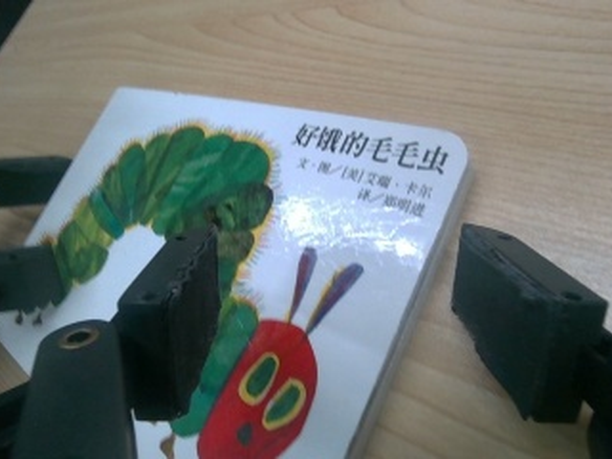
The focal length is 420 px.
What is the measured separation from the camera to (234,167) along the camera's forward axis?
0.489 feet

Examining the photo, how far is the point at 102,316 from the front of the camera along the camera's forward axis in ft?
0.49

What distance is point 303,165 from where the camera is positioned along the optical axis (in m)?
0.13

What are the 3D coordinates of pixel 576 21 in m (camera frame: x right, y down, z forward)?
(0.079, -0.060, 0.121)

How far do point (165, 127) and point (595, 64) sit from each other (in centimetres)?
15.4

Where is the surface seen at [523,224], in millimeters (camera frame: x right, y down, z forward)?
(56, -1, 107)

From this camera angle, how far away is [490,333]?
0.258 ft

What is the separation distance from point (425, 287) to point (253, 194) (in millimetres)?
63

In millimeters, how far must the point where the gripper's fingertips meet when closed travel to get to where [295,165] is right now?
38

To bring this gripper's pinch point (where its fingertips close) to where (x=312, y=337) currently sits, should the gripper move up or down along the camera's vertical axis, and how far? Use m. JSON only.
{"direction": "down", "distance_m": 0.022}

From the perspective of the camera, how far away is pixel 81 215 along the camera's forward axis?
184 millimetres

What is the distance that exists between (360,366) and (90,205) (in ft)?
0.47

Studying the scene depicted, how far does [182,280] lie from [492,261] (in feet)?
0.18

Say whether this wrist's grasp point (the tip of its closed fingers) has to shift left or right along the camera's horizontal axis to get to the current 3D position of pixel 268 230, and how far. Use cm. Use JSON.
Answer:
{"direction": "left", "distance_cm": 1.9}

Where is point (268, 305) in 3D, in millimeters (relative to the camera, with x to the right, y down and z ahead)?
(-11, 22, 121)

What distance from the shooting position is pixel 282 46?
0.18 m

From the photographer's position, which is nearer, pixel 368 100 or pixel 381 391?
pixel 381 391

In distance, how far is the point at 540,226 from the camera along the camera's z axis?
105 mm

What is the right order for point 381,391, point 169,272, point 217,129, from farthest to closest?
1. point 217,129
2. point 381,391
3. point 169,272

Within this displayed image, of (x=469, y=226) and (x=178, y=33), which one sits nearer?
(x=469, y=226)

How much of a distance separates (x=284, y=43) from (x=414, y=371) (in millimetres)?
147

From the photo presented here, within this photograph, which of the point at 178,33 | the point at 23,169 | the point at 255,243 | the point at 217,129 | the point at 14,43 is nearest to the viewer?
the point at 255,243

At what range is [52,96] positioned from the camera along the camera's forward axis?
0.29 metres

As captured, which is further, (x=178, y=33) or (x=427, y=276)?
(x=178, y=33)

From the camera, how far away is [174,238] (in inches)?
3.58

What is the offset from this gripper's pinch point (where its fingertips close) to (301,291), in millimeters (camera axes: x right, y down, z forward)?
(-9, 11, 5)

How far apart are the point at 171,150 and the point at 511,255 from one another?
0.14 m
